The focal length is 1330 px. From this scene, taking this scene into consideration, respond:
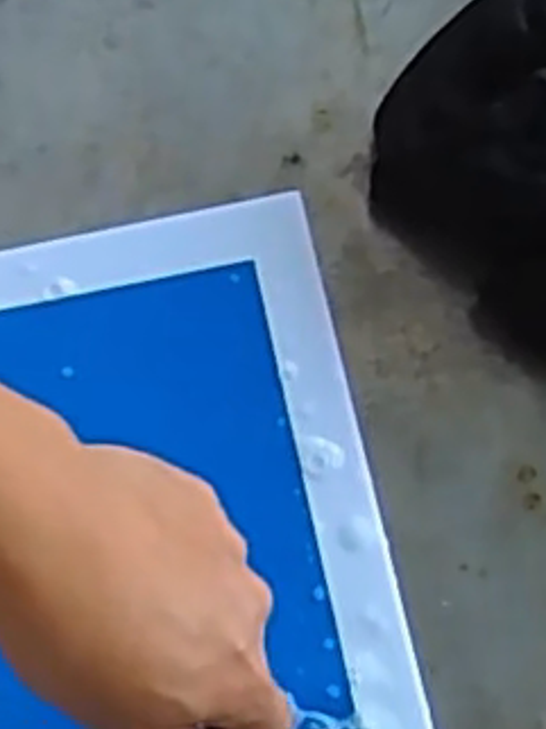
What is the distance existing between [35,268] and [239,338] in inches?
3.77

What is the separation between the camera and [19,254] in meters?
0.591

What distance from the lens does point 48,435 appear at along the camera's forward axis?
38.6cm

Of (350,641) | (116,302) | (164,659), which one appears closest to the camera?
(164,659)

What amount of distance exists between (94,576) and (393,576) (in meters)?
0.191

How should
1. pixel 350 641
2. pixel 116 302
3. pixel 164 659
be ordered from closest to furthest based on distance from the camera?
1. pixel 164 659
2. pixel 350 641
3. pixel 116 302

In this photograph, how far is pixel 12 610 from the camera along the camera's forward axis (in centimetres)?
37.6

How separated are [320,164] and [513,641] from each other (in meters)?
0.230

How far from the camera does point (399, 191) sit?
1.919ft

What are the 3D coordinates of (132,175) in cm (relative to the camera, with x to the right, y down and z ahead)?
(-6.4, -8.6, 60.7)

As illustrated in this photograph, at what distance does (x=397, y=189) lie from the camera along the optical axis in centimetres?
58.6

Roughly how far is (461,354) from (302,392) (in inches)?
2.84

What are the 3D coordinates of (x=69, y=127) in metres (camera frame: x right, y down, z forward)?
(-0.094, -0.110, 0.617)

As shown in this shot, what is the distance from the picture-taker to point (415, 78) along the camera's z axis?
1.968ft

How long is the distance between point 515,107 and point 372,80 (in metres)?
0.083

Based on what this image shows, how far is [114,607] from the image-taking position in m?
0.386

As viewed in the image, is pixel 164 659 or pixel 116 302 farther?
pixel 116 302

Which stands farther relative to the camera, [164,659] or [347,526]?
[347,526]

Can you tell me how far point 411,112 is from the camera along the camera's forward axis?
588mm

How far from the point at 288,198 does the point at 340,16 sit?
102 millimetres

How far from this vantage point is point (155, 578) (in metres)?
0.402

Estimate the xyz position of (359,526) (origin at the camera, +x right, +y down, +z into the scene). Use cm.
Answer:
(3.6, 6.7, 54.5)

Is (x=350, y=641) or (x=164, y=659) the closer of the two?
(x=164, y=659)
